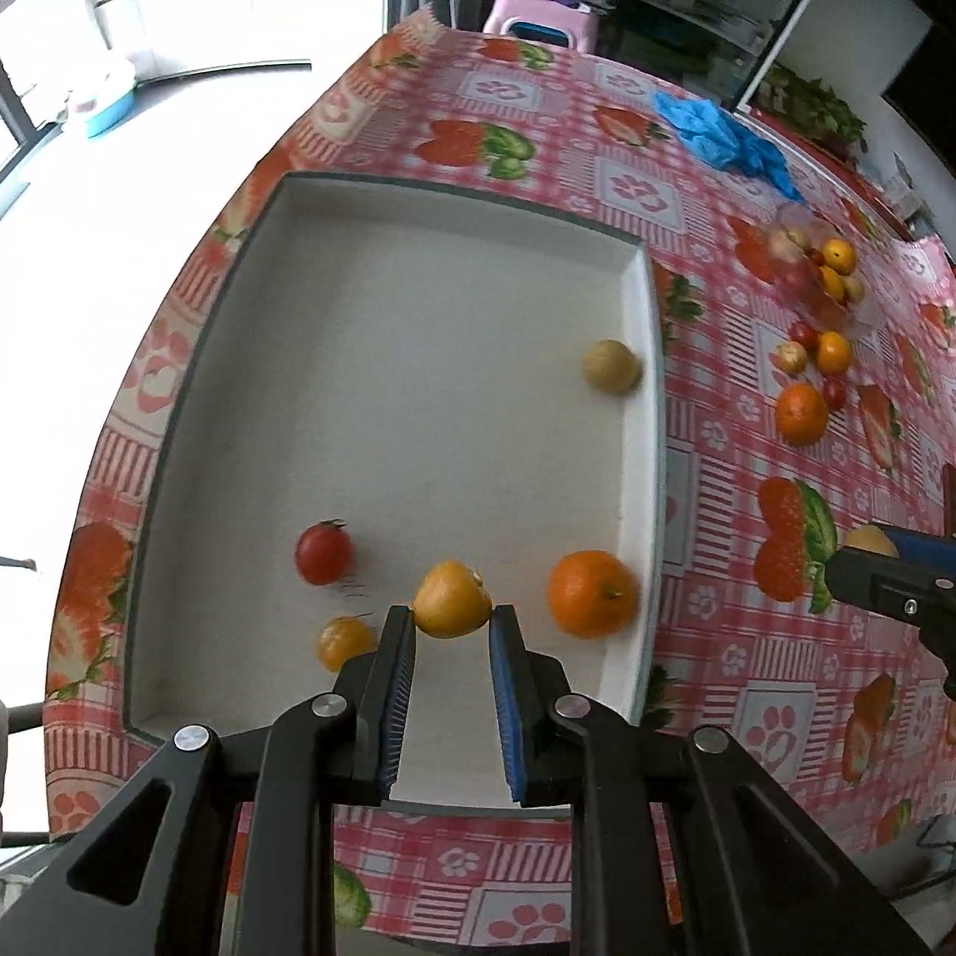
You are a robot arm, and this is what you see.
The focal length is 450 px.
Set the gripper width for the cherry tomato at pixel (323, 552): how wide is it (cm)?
Approx. 2.5 centimeters.
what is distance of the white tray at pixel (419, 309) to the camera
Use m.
Approx. 0.225 meters.
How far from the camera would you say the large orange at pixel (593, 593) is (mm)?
Approx. 175 millimeters.
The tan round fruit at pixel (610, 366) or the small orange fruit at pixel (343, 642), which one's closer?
The small orange fruit.
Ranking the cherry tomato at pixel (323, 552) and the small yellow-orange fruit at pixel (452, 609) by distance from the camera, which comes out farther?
The cherry tomato.
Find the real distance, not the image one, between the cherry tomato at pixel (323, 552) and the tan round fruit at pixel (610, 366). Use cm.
Approx. 15.9 centimeters.
